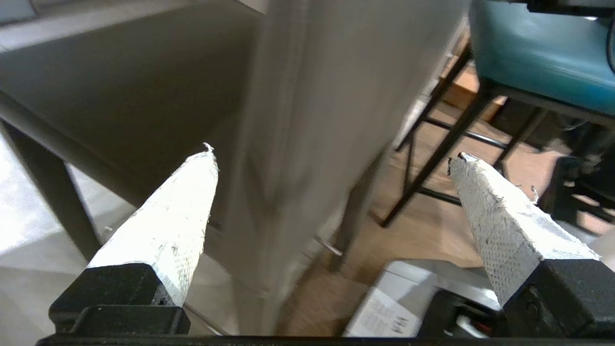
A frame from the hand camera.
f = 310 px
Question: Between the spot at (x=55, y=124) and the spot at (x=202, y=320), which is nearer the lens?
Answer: The spot at (x=55, y=124), by the look of it.

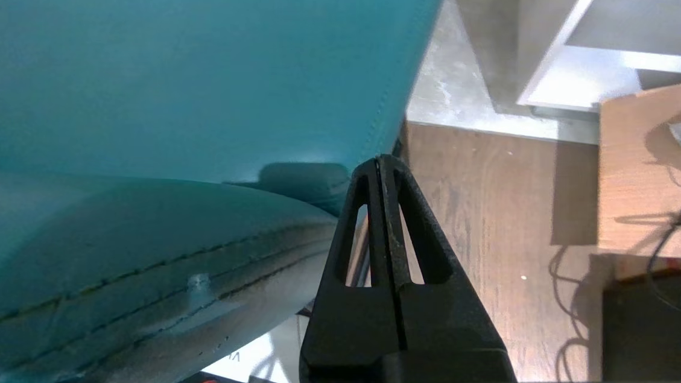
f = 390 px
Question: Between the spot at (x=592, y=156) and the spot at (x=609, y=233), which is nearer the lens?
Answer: The spot at (x=609, y=233), by the look of it.

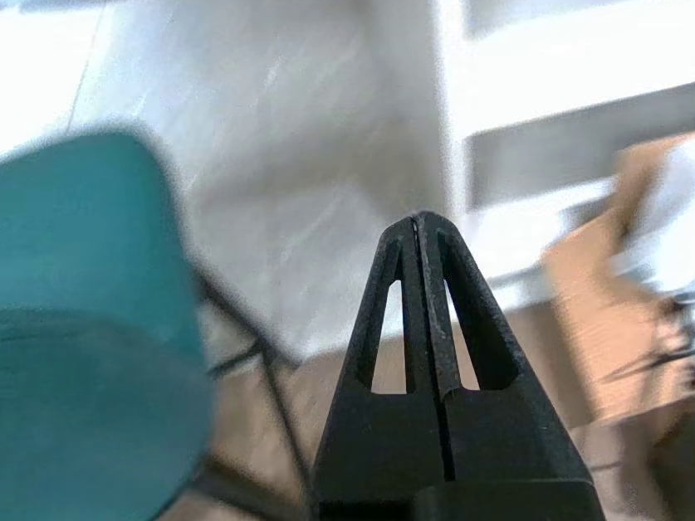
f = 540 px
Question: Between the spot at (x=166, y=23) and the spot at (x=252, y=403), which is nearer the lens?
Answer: The spot at (x=252, y=403), by the look of it.

